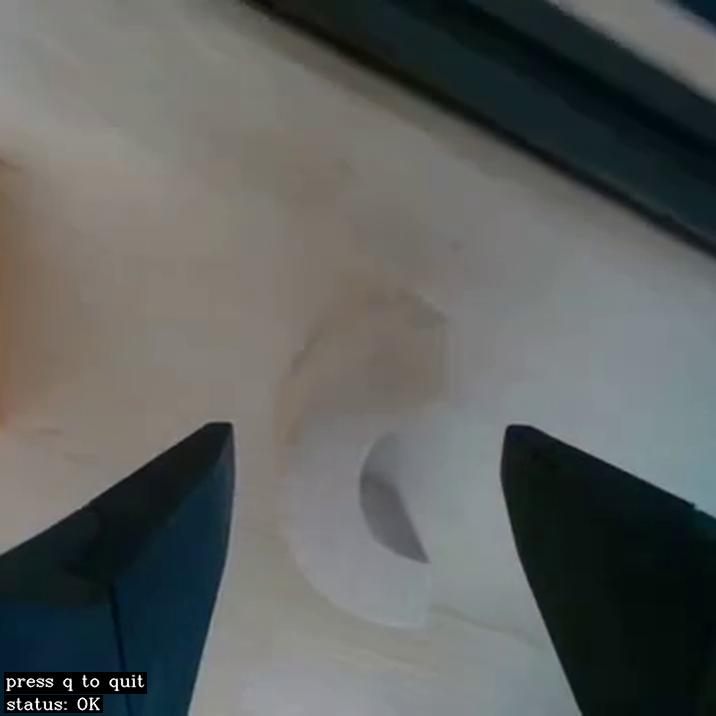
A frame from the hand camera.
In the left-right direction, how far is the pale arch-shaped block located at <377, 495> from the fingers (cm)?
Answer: right by 0.7 centimetres
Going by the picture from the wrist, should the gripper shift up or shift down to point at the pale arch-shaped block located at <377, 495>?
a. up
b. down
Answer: b. down
